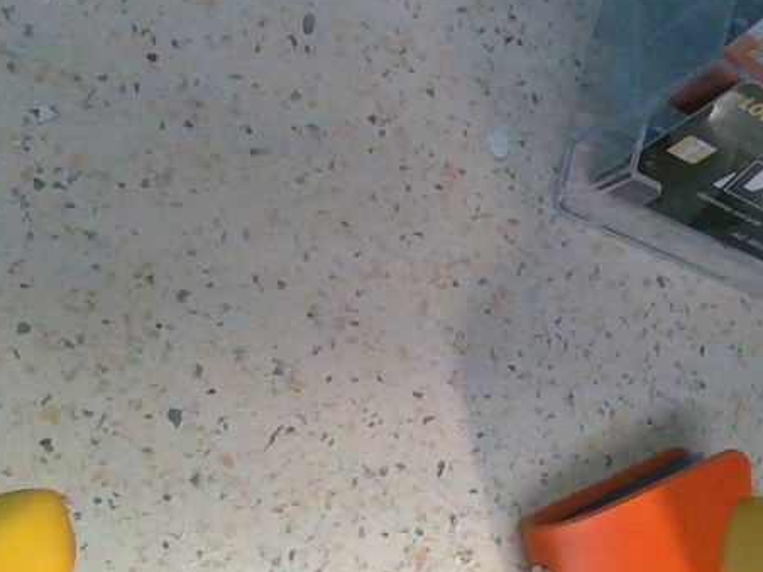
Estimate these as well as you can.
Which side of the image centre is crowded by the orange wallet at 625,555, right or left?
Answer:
right
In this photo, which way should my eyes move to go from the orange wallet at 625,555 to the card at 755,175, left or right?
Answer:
right
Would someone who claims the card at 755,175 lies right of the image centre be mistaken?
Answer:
no
